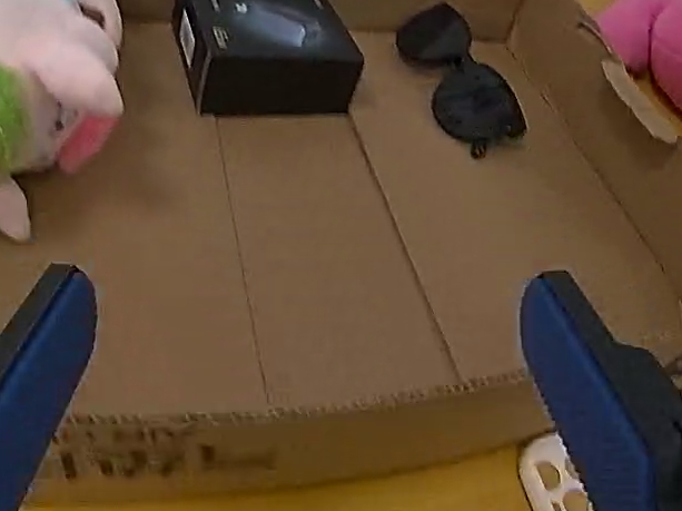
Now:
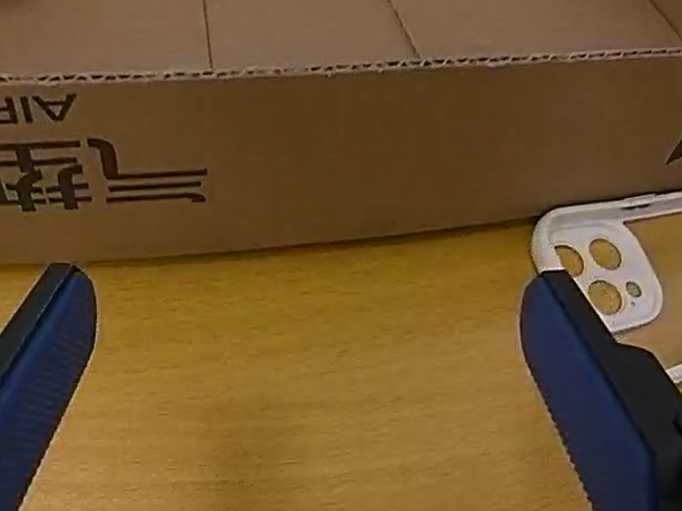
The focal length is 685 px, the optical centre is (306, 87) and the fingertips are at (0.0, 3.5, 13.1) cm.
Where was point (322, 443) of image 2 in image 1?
out of view
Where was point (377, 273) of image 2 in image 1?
[385, 499]
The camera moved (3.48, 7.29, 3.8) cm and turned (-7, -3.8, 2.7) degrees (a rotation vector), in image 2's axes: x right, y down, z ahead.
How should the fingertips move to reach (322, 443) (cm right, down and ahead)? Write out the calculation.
Match in image 1: out of view, so can't triangulate
Depth by eye ≈ 17.4 cm
Right of the camera ≈ 0.4 cm
Down from the camera ≈ 10.0 cm
From the fingertips = (right, down, depth) - fingertips = (0.4, 10.0, 17.4) - (0.0, 3.5, 13.1) = (0.4, 6.5, 4.3) cm
Would closing now pinch that exact spot? no
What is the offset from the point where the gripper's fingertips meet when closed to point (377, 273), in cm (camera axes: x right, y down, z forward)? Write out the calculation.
Match in image 1: (385, 499)
Lens distortion: too large to triangulate
Depth by eye ≈ 21.9 cm
Right of the camera ≈ 2.3 cm
Down from the camera ≈ 6.1 cm
From the fingertips = (right, down, depth) - fingertips = (2.3, 6.1, 21.9) - (0.0, 3.5, 13.1) = (2.3, 2.6, 8.8) cm
Would closing now pinch that exact spot? no
